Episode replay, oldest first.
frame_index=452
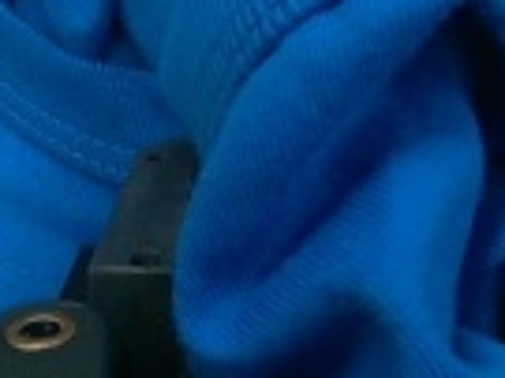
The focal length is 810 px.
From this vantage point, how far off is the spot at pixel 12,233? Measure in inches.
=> 4.3 inches
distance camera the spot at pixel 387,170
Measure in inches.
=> 2.8 inches
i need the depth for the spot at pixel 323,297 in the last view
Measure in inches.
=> 2.8 inches
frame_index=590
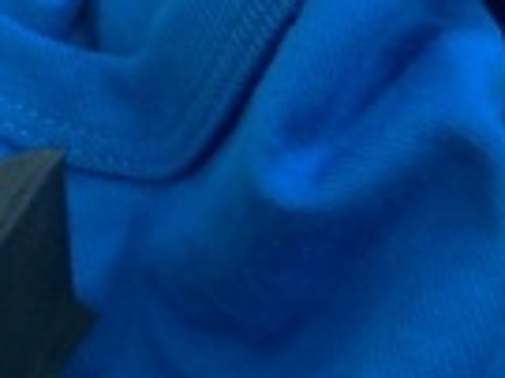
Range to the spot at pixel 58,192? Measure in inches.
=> 3.6 inches
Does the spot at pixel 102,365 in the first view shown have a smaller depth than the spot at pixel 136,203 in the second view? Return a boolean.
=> true
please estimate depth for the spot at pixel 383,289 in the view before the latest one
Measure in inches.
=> 2.7 inches
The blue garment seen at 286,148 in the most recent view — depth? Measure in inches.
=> 2.7 inches
